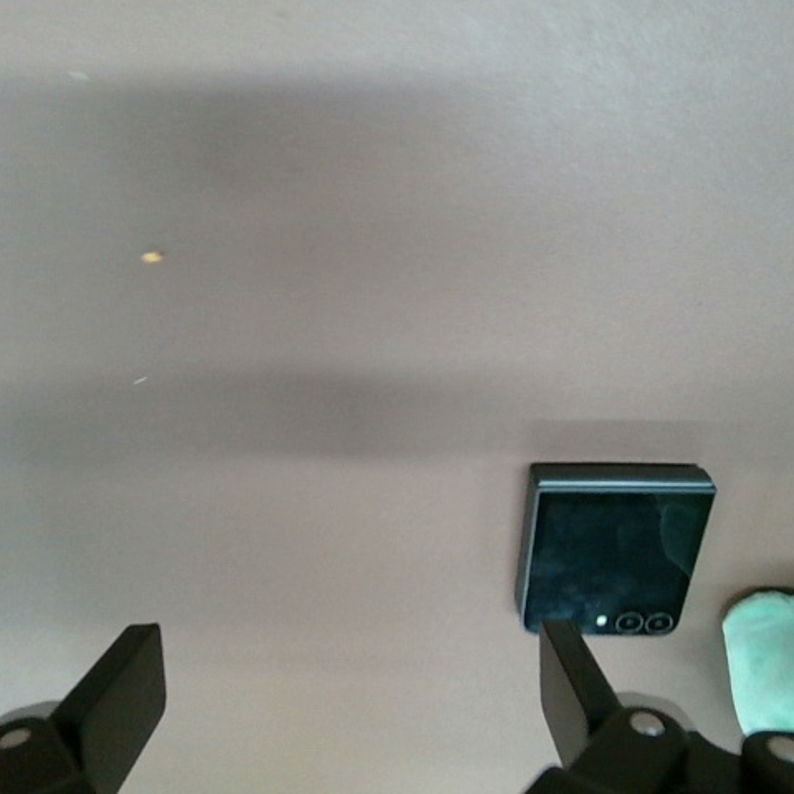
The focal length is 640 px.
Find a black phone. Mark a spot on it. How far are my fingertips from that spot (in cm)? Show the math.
Where the fingertips would meet: at (351, 632), depth ≈ 16.4 cm
Black phone: at (612, 530), depth ≈ 26.4 cm
Forward = object depth - fingertip depth = 26.4 - 16.4 = 10.0 cm
Right of the fingertips ≈ 10.1 cm
Down from the fingertips ≈ -0.6 cm
Total distance = √(forward² + right² + down²) = √(10.0² + 10.1² + (-0.6)²) = 14.2 cm
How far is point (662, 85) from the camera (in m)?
0.20
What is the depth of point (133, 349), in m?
0.25
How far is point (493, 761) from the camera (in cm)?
34.7
